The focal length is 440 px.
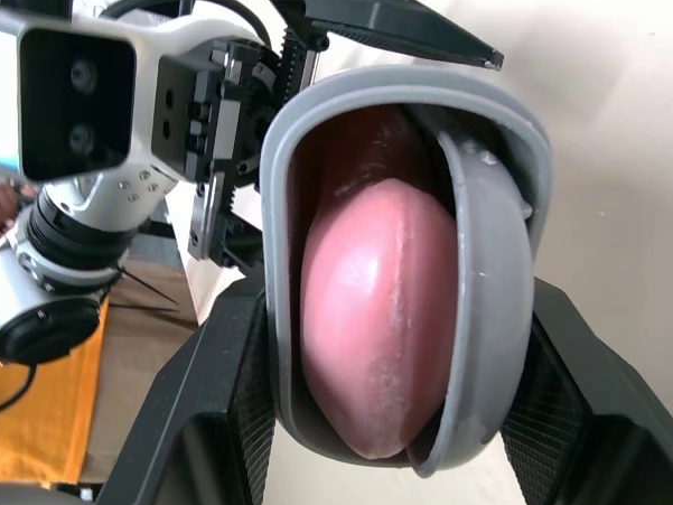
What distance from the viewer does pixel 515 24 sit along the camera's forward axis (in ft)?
0.469

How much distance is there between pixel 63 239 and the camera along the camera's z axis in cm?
23.8

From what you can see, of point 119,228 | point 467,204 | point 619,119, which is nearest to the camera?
point 467,204

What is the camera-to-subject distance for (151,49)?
0.473 ft

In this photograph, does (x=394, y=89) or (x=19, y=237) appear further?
(x=19, y=237)

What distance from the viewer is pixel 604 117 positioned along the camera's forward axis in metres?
0.112

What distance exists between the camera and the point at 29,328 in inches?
10.09

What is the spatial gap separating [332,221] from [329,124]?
1.8 centimetres

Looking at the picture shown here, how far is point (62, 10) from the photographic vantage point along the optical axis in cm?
12.6

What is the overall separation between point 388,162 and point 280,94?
0.365 ft

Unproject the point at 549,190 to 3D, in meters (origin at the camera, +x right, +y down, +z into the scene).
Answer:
(0.031, -0.009, 0.063)

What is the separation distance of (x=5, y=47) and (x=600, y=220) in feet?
0.505

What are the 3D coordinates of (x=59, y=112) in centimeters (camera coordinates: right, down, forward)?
(-7.7, -3.9, 11.9)

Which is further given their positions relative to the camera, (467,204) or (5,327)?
(5,327)

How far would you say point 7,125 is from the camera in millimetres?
113

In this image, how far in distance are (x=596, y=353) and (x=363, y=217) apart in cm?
3.9

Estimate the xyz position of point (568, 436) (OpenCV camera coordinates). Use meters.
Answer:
(0.031, 0.025, 0.058)

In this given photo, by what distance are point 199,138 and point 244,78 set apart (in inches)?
0.98

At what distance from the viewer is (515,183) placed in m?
0.066

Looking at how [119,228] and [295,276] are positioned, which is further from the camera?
[119,228]

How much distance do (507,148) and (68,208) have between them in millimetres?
233

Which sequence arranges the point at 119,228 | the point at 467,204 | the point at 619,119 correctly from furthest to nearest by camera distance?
the point at 119,228, the point at 619,119, the point at 467,204

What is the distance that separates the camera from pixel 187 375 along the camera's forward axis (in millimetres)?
61
